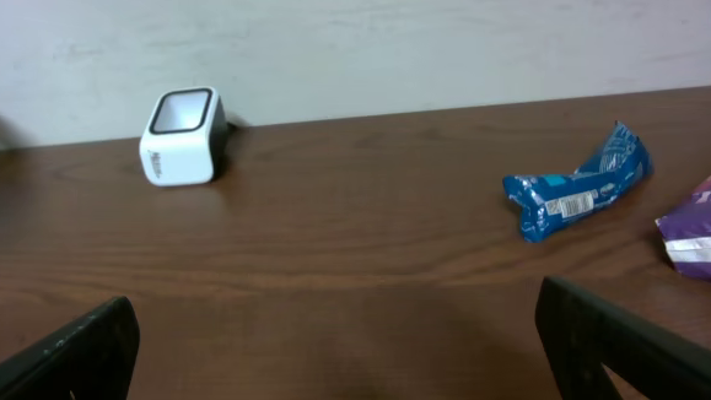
The Oreo packet seen at (689, 227) lies roughly 0.323 m from the fingertips.
